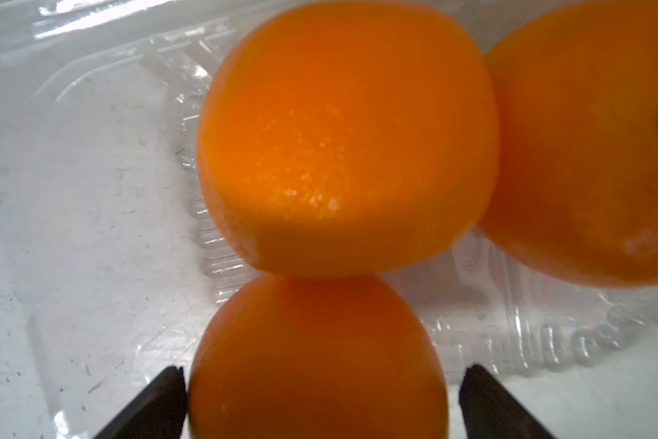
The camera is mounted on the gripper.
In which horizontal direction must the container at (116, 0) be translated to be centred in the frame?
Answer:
Right
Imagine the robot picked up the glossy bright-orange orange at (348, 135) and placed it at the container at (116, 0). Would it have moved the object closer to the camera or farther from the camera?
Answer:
Farther
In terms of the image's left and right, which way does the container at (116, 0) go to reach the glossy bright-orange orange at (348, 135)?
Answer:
Right
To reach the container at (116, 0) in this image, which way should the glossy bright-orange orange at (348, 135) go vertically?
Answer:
Up
